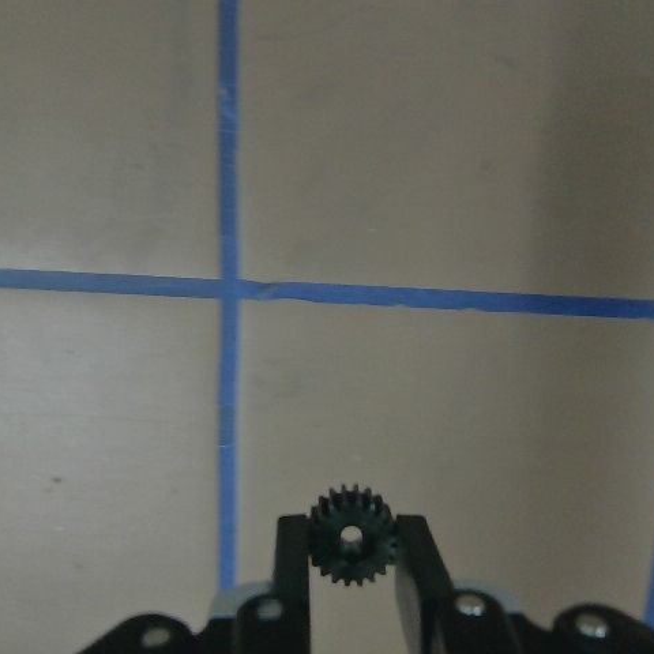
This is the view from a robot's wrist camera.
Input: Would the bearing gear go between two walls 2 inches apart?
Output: Yes.
